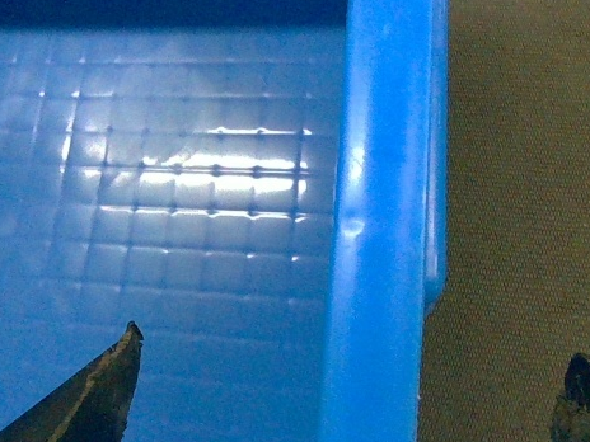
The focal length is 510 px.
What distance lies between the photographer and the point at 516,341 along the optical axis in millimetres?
241

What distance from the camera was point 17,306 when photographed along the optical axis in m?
0.25

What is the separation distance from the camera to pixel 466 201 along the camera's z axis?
0.866ft

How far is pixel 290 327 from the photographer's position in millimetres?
234

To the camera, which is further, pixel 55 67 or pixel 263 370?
pixel 55 67

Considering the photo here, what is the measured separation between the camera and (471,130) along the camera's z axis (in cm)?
27.5

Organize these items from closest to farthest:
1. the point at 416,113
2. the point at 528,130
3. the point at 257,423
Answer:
the point at 416,113 → the point at 257,423 → the point at 528,130

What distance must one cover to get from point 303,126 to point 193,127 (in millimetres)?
58

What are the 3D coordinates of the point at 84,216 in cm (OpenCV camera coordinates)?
(-10.8, -0.2, 25.9)

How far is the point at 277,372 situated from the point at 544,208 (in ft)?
0.51

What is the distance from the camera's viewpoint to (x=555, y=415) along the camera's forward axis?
0.10m

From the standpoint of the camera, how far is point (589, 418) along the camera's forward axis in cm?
8.7

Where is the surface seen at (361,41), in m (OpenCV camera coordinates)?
(0.011, -0.031, 0.088)

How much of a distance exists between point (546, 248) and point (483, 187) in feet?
0.14

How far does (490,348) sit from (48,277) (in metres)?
0.22

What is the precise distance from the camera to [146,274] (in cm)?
24.8

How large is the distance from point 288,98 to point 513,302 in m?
0.15

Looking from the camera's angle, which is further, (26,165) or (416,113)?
(26,165)

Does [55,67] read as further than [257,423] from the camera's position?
Yes

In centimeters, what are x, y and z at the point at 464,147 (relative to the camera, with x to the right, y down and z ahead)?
(9.0, -3.9, 27.3)

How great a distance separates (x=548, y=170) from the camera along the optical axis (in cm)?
26.3

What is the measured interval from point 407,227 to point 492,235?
194 millimetres

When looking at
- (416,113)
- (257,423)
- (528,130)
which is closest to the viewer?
(416,113)
